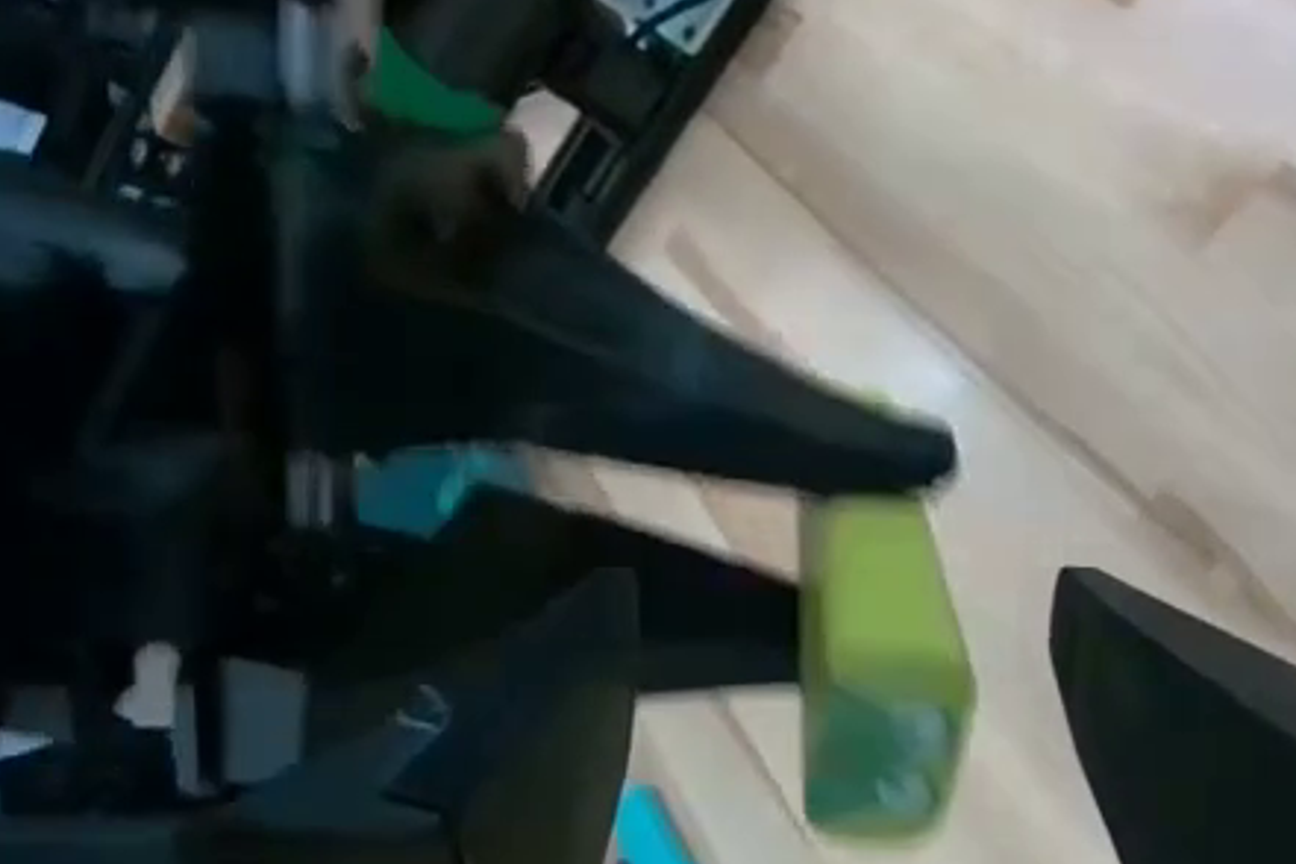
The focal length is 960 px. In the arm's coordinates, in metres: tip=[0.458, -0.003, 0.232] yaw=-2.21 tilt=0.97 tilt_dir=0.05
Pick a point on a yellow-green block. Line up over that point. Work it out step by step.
Yellow-green block: at (888, 686)
Spot straight below the gripper: (867, 618)
Offset right in the image ≈ 0.010 m
Offset up in the image ≈ -0.009 m
Image right, in the arm's axes = (cos(yaw), sin(yaw)) = (cos(-2.21), sin(-2.21)) = (-0.597, -0.803)
Image up, in the arm's axes = (-sin(yaw), cos(yaw)) = (0.803, -0.597)
Move = offset right * image right + offset up * image up = 0.010 * (-0.597, -0.803) + (-0.009) * (0.803, -0.597) = (-0.013, -0.003) m
New position = tip + move = (0.458, -0.003) + (-0.013, -0.003) = (0.445, -0.006) m
Distance to move = sqrt((-0.013)^2 + (-0.003)^2) = 0.013 m
Lined up before moving (within 0.02 m)? 0.013 < 0.02, so yes
